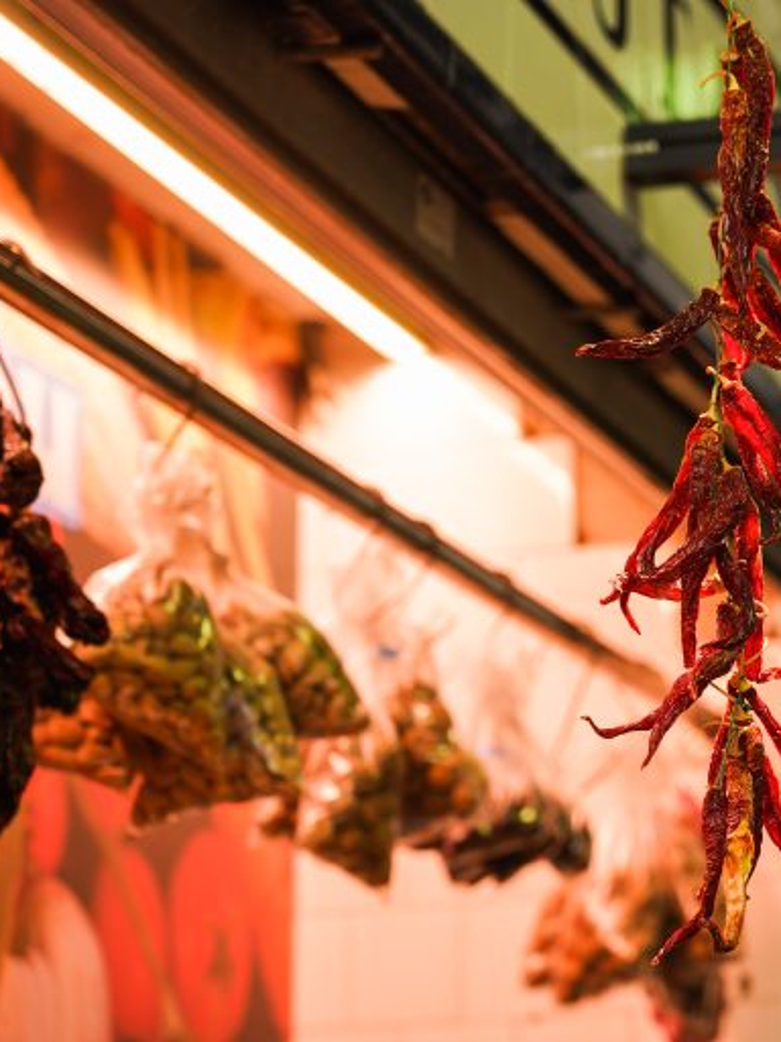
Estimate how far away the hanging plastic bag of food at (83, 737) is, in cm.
274.2
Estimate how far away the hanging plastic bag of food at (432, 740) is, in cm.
351.6
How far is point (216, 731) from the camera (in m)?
2.785
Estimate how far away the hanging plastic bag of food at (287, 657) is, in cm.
303.7
